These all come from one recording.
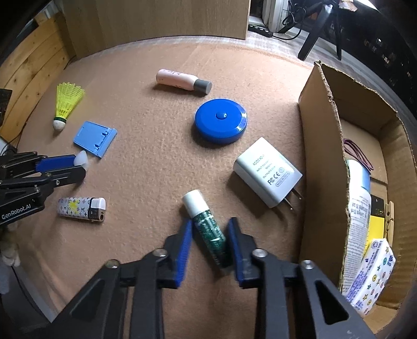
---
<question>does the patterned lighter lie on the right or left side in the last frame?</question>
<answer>Left</answer>
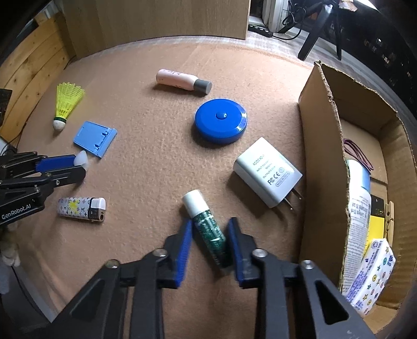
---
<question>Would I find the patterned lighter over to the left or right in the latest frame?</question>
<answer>Left</answer>
